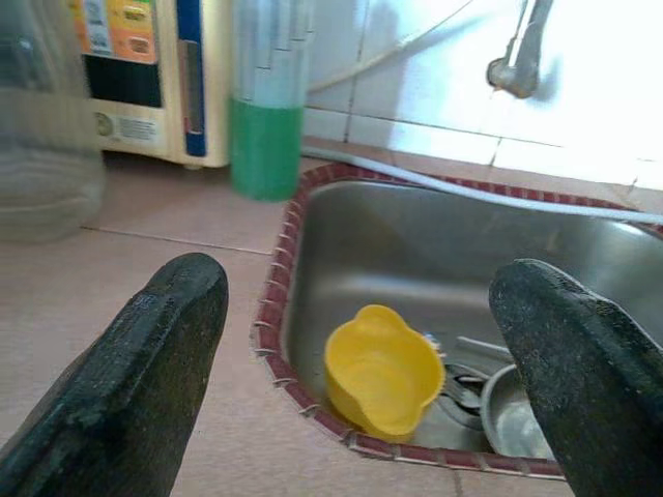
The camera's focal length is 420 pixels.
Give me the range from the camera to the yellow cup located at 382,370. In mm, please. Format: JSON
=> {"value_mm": 382}
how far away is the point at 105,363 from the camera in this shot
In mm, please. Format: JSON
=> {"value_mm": 61}
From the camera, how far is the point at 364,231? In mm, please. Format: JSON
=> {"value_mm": 474}
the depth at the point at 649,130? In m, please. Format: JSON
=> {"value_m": 0.51}
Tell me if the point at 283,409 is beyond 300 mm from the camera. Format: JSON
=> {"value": false}
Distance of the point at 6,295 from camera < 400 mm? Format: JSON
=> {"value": true}
